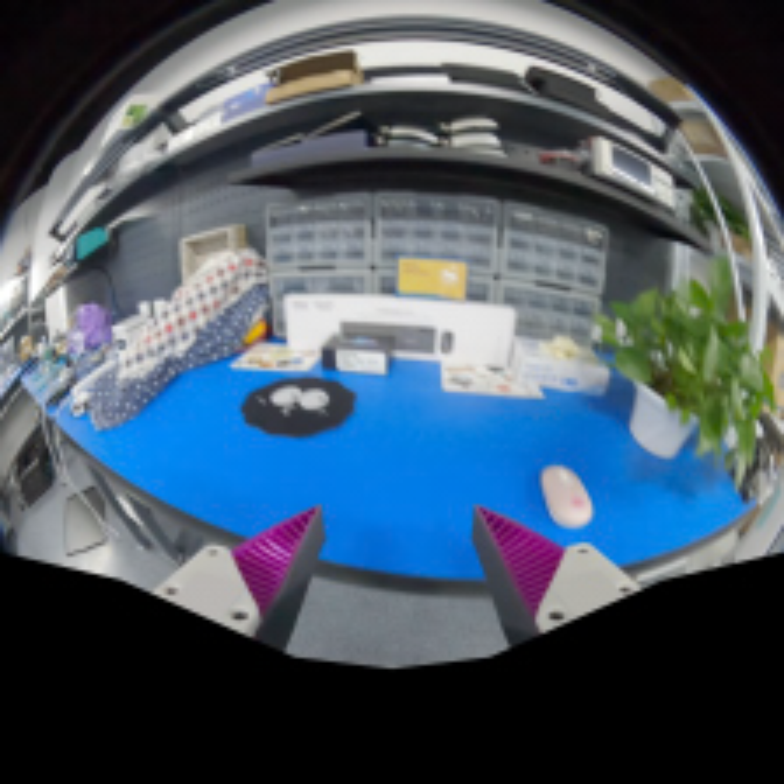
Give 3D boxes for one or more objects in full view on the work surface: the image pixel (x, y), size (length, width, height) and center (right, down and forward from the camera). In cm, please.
pink computer mouse: [565, 495], [9.4, 5.4, 3.4], [21.1, 12.9, 31.8] cm

